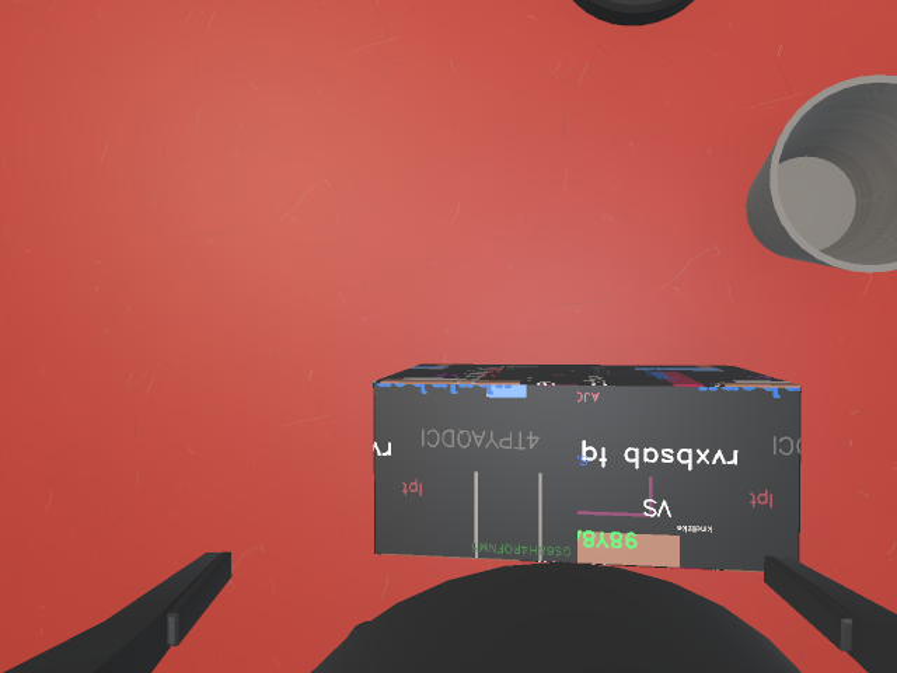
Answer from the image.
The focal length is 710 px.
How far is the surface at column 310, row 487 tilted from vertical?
90°
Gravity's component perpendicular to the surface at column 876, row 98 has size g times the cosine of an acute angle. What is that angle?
82°
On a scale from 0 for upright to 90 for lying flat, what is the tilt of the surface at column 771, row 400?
90°
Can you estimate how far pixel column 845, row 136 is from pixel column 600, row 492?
21.3 cm
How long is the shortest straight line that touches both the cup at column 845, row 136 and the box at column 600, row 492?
5.1 cm
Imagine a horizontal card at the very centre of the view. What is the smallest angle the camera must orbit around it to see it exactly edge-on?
81°
